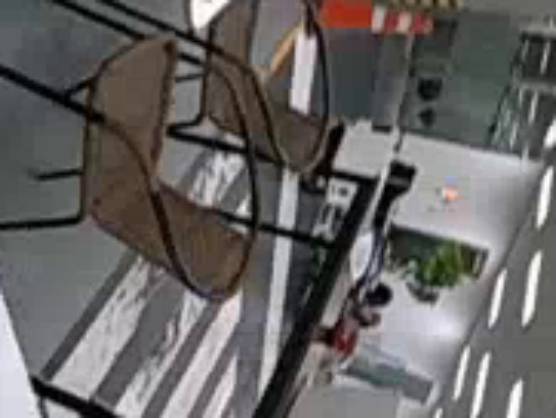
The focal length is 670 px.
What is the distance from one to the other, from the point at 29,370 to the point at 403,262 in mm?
8604

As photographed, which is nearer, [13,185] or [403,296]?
[13,185]

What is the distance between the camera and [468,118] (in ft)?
35.127

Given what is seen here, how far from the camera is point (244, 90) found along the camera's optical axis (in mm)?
1958

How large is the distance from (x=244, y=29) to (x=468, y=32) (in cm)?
922.9

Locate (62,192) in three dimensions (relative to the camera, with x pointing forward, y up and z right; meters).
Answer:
(2.222, 0.061, -0.745)

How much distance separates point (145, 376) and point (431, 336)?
7345mm

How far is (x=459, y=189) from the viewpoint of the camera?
10370 mm

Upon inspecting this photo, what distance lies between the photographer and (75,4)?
6.029ft

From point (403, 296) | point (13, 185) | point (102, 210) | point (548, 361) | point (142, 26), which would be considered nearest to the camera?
point (102, 210)

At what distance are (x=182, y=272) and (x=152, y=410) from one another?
262.3cm

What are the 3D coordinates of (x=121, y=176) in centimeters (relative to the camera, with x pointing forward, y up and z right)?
(170.1, 8.5, -41.0)

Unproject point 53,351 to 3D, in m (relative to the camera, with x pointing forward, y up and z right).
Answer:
(2.417, -0.548, -0.856)

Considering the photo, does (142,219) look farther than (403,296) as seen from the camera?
No

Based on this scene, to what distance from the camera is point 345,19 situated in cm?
495.3

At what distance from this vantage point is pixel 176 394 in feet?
13.640

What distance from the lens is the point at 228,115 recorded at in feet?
7.045

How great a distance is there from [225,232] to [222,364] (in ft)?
12.060

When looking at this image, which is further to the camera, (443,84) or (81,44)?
(443,84)

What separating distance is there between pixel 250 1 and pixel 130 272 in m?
1.420

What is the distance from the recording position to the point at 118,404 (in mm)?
3234

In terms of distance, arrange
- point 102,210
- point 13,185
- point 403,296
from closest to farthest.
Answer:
1. point 102,210
2. point 13,185
3. point 403,296

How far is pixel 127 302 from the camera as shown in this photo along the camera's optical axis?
3.032 meters
